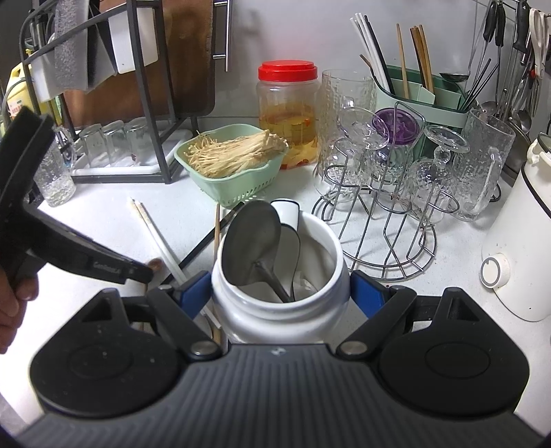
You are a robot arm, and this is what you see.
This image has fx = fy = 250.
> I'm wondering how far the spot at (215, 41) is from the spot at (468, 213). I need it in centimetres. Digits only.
46.7
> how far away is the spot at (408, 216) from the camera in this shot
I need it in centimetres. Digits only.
31.9
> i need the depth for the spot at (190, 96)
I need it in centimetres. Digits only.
37.2
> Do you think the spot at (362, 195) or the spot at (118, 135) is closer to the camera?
spot at (362, 195)
